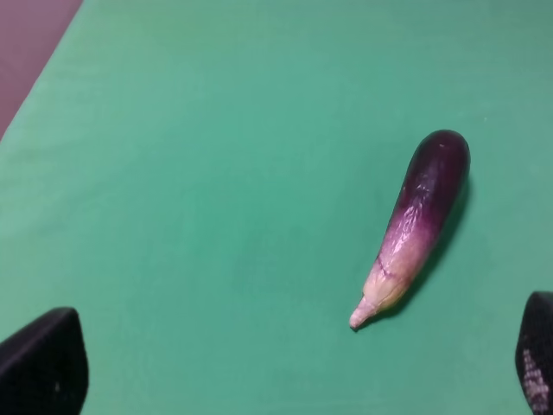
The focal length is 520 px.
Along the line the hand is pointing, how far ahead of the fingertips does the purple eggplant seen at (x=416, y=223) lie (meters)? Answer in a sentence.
Looking down the gripper's axis, the fingertips are behind the purple eggplant seen at (x=416, y=223) by 0.222 m.

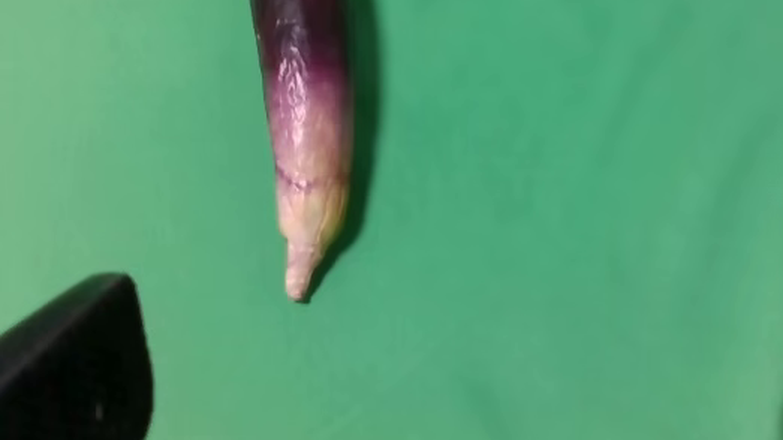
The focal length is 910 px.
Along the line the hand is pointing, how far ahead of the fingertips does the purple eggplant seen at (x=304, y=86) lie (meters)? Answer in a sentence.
Looking down the gripper's axis, the fingertips are behind the purple eggplant seen at (x=304, y=86) by 0.225 m.

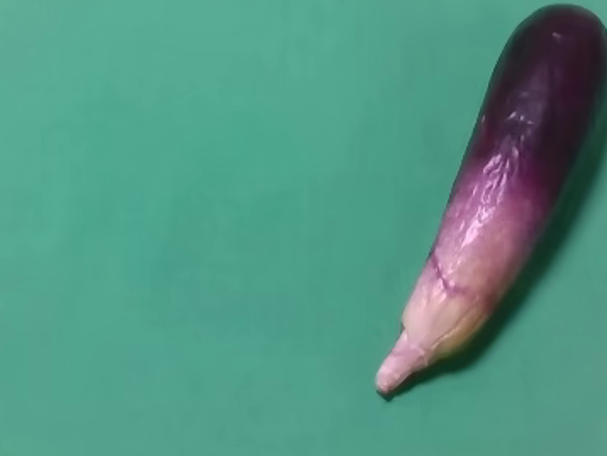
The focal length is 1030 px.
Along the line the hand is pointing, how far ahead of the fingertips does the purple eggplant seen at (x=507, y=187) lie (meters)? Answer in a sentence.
Looking down the gripper's axis, the fingertips are behind the purple eggplant seen at (x=507, y=187) by 0.222 m.

